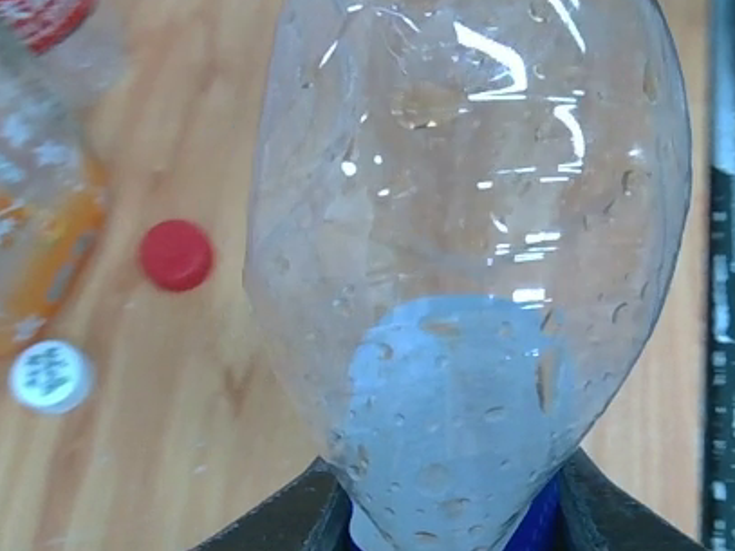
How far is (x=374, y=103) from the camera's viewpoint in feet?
0.240

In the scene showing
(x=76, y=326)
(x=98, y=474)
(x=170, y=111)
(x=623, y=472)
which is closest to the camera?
(x=623, y=472)

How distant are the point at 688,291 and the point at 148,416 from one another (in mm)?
245

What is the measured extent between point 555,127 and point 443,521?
0.040 metres

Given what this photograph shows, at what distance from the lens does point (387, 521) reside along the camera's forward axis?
77 millimetres

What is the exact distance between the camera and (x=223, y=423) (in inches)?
13.36

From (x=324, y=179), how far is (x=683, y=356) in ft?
0.979

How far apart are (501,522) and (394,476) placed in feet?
0.044

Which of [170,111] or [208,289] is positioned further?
[170,111]

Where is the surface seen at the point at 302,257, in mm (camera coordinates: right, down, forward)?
(-6, -2, 74)

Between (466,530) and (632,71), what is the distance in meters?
0.050

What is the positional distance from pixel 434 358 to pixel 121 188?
343mm

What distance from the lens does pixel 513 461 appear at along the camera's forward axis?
0.074 meters

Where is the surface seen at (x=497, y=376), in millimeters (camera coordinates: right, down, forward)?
(12, 9, 71)

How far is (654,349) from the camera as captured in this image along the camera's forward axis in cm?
33.4

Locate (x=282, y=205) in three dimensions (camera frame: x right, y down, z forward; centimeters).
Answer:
(-0.8, -0.7, 7.7)

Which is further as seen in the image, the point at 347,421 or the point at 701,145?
the point at 701,145

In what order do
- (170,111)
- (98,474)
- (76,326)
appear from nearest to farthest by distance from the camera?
1. (98,474)
2. (76,326)
3. (170,111)

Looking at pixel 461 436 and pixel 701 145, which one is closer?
pixel 461 436

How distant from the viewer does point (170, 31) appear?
0.421 m

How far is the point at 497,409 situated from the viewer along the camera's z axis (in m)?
0.071

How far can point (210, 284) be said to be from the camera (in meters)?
0.364

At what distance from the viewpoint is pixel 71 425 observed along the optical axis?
345mm
